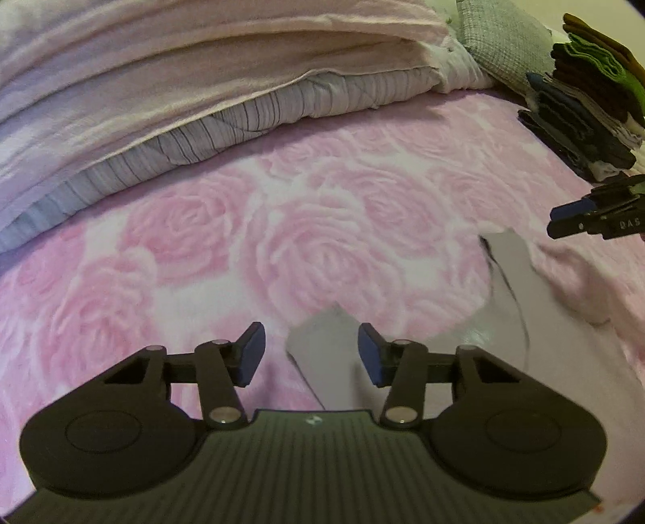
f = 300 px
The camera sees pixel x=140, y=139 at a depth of 23.3 cm.
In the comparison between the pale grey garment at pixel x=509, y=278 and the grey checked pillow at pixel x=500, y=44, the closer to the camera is the pale grey garment.
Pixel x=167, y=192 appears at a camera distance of 27.6 cm.
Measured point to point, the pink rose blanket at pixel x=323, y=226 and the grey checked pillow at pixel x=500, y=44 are 66.2 cm apart.
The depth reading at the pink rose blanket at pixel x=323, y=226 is 26.9 cm.
